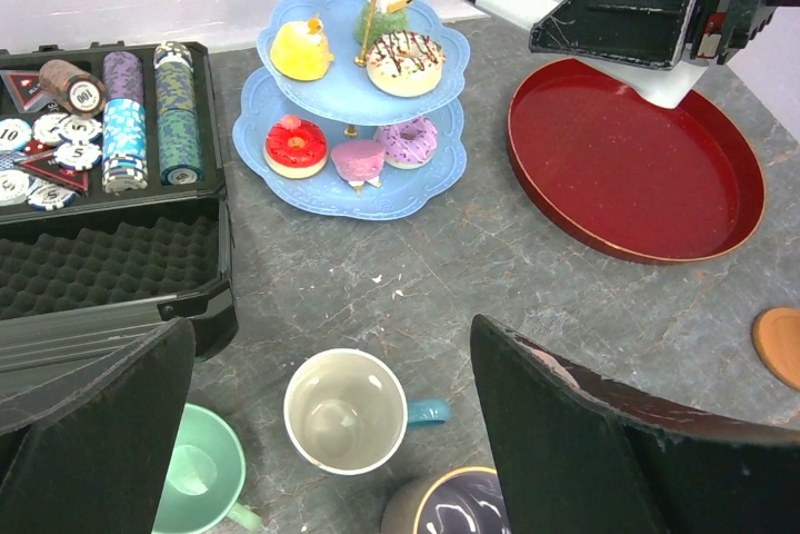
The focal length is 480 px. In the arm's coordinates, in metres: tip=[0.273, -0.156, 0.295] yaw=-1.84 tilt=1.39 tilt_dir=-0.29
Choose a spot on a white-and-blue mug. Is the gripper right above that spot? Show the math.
White-and-blue mug: pixel (347, 412)
Spot straight below the gripper: (306, 454)
Error right in the image: about 0.034 m
Error up in the image: about 0.036 m
Image right, in the arm's axes = (cos(yaw), sin(yaw)) = (cos(-1.84), sin(-1.84)) = (-0.266, -0.964)
Image up, in the arm's axes = (-sin(yaw), cos(yaw)) = (0.964, -0.266)
Move = error right * image right + error up * image up = 0.034 * (-0.266, -0.964) + 0.036 * (0.964, -0.266) = (0.026, -0.042) m
Goal = tip + move = (0.273, -0.156) + (0.026, -0.042) = (0.299, -0.198) m
Length of the move = sqrt(0.026^2 + (-0.042)^2) = 0.049 m
Lined up (within 0.02 m)? 0.049 >= 0.02, so no
